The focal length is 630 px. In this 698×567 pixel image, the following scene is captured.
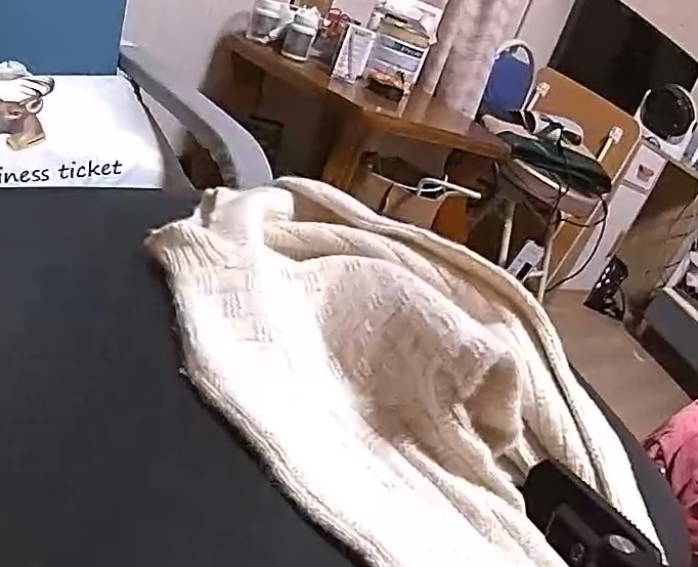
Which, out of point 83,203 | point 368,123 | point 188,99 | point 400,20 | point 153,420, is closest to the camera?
point 153,420

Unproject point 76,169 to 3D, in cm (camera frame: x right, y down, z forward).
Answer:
(-37.6, -17.6, 83.4)

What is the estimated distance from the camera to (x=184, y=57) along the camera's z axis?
1.459 metres

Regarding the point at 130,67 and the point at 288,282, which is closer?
the point at 288,282

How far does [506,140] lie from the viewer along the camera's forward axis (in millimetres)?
1745

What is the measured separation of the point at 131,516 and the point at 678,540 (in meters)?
0.477

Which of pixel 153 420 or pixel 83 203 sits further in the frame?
pixel 83 203

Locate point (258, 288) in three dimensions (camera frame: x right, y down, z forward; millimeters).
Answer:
(-69, 3, 482)

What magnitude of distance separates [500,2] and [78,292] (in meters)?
1.589

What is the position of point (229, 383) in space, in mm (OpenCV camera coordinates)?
(-75, 63, 391)

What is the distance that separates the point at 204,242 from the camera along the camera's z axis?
0.507 metres

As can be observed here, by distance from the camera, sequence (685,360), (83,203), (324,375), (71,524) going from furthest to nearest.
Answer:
(685,360)
(83,203)
(324,375)
(71,524)

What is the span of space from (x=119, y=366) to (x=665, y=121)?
2494 millimetres

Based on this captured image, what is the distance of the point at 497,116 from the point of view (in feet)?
6.409

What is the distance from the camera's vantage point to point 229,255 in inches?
19.75

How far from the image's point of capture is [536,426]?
470 millimetres

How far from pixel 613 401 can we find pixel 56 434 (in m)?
1.966

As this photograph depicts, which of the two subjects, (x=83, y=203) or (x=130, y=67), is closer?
(x=83, y=203)

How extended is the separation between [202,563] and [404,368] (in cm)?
22.1

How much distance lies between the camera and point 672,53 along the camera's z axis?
233.5cm

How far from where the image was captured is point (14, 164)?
773 millimetres

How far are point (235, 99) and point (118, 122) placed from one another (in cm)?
70.2

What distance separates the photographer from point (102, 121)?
0.901m
